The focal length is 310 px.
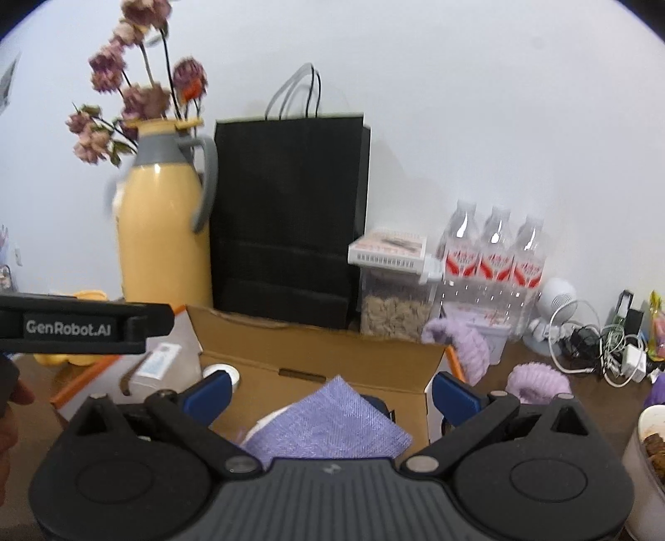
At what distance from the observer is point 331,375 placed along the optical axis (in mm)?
365

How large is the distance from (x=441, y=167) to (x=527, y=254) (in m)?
0.208

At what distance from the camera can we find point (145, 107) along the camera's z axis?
333mm

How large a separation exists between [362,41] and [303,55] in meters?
0.112

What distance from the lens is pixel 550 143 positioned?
397 mm

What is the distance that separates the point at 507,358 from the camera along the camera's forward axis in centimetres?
44.4

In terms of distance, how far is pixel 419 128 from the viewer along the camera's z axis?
45.2 centimetres

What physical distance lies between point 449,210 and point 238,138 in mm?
371

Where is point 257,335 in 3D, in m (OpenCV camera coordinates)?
(-0.091, 0.043, 0.364)

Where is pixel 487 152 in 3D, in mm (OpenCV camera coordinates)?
(264, -253, 437)

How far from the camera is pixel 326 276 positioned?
45.7cm

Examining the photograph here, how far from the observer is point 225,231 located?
48.7cm

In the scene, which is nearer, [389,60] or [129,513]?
[129,513]

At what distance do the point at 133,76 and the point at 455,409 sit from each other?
2.991 ft

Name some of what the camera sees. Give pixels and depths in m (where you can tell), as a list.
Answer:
- white lid (234, 378)
- open cardboard box (316, 354): 0.357 m
- folded lilac cloth (328, 425): 0.245 m
- yellow jug (162, 237): 0.347 m
- black paper bag (287, 217): 0.449 m
- label (160, 366): 0.252 m

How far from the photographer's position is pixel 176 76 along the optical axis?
31.7 cm

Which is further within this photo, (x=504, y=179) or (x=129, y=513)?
(x=504, y=179)

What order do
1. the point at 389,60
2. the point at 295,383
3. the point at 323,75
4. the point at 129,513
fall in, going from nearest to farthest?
the point at 129,513 < the point at 295,383 < the point at 389,60 < the point at 323,75
